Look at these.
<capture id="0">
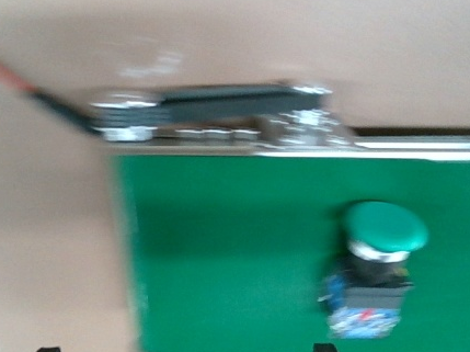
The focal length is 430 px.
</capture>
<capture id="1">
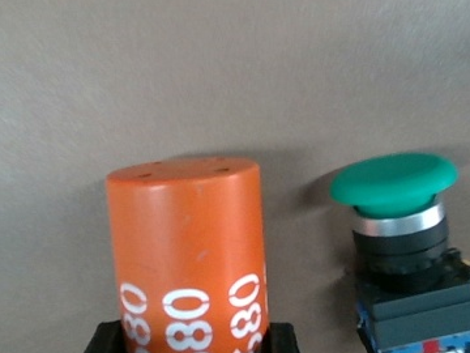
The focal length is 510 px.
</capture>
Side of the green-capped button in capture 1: right.
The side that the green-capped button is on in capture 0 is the right.
